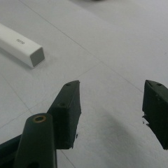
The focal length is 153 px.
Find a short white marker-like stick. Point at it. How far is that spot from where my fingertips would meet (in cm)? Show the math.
Where the fingertips would meet: pixel (110, 92), depth ≈ 11.2 cm
Short white marker-like stick: pixel (8, 40), depth ≈ 15.7 cm
Ahead = object depth - fingertip depth = 15.7 - 11.2 = 4.5 cm
Right of the fingertips ≈ -10.3 cm
Down from the fingertips ≈ -5.2 cm
Straight-line distance = sqrt(ahead^2 + right^2 + down^2) = sqrt(4.5^2 + (-10.3)^2 + (-5.2)^2) = 12.4 cm
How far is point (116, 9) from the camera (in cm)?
25.7
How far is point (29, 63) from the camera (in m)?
0.16
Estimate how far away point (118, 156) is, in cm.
11.8
